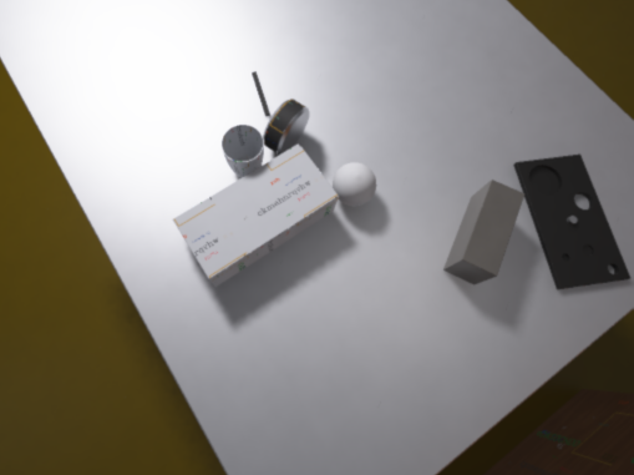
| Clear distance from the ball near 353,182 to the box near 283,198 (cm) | 0.8 |
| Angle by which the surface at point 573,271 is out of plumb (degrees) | 90 |
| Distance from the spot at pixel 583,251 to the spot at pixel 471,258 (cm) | 21.5 |
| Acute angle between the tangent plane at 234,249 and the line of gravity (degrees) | 90 |
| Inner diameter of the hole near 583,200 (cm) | 2.9 |
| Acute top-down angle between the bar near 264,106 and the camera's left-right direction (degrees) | 72 |
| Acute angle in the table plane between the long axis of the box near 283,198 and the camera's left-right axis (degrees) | 35 |
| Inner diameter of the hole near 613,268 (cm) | 1.6 |
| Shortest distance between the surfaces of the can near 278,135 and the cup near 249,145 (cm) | 0.7 |
